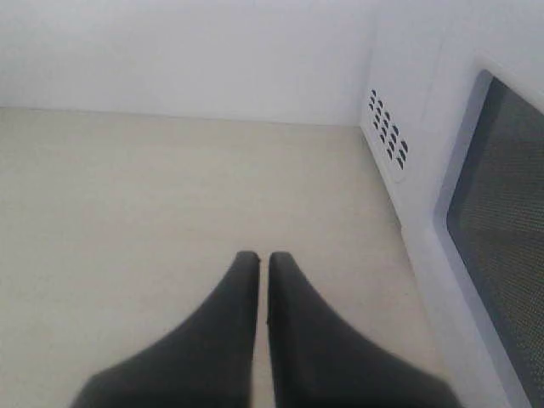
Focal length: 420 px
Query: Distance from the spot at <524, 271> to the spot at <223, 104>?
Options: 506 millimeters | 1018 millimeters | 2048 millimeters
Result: 506 millimeters
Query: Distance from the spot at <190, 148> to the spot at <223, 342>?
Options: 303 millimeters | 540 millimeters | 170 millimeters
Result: 540 millimeters
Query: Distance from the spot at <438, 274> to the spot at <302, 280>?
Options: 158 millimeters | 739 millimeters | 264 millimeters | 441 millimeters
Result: 264 millimeters
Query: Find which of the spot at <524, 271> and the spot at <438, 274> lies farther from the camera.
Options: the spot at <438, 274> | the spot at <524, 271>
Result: the spot at <438, 274>
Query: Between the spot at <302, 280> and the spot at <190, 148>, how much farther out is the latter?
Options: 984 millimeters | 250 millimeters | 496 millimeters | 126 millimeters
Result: 496 millimeters
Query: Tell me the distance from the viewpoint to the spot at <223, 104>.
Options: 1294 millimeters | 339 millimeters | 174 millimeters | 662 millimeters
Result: 662 millimeters
